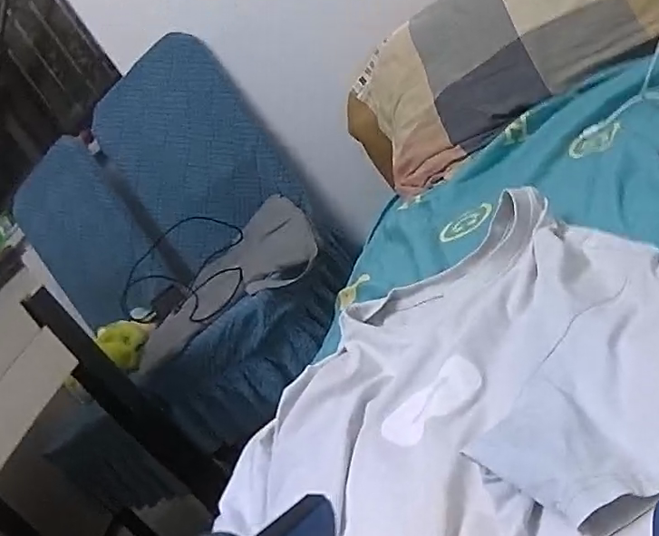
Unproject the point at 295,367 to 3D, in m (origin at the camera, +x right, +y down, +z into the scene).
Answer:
(-0.063, 0.174, 1.195)

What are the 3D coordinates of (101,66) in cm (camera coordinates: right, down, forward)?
(-58.2, -49.8, 156.6)

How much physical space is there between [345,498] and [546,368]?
0.589ft

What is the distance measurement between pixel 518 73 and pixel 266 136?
651mm

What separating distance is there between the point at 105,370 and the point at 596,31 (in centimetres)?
86.7

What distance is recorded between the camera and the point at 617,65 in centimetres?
85.8

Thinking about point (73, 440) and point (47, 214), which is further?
point (47, 214)

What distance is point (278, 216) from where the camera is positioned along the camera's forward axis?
139.4 cm

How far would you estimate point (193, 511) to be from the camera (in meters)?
1.646

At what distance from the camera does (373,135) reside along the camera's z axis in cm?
122.5

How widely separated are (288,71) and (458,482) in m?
1.123

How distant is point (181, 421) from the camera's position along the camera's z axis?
130.9 cm

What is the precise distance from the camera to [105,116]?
1.500 metres

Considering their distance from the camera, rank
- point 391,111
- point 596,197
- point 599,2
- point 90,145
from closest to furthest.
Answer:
1. point 596,197
2. point 599,2
3. point 391,111
4. point 90,145

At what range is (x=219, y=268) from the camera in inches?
55.51

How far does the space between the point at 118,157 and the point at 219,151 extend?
26.7 centimetres

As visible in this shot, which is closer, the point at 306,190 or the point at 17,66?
the point at 306,190

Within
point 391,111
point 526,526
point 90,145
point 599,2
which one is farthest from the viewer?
point 90,145

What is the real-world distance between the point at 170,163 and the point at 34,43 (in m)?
0.583

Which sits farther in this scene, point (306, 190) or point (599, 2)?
point (306, 190)

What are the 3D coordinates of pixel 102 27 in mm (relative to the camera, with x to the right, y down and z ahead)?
(-551, -558, 1452)

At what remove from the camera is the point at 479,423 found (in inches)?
17.69

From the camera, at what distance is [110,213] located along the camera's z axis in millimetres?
1515
